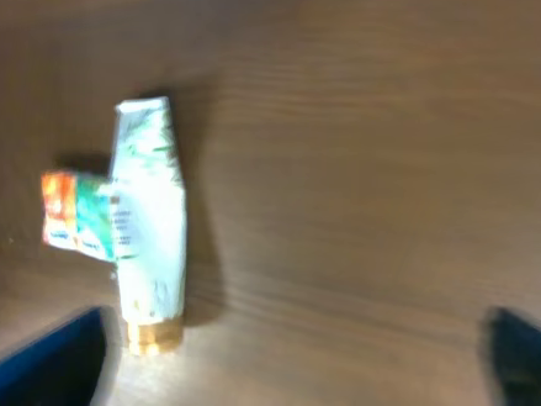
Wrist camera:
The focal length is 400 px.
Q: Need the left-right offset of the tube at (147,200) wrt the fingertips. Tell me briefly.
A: Close to 0.121 metres to the left.
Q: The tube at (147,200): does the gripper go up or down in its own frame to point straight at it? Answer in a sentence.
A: Move down.
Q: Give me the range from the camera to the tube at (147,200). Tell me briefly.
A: Looks like 0.328 metres.
